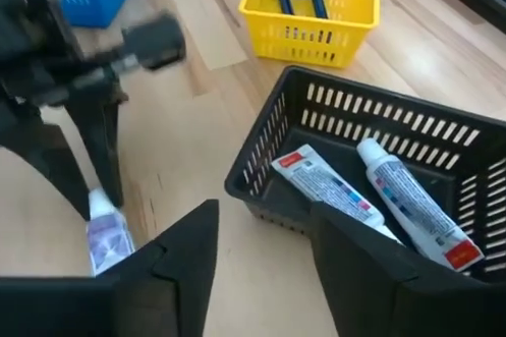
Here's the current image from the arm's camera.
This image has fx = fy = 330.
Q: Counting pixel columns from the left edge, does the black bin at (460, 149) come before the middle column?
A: no
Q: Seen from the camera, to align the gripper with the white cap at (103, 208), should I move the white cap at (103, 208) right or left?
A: right
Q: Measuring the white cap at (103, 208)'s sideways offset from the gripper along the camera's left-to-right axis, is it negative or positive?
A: negative
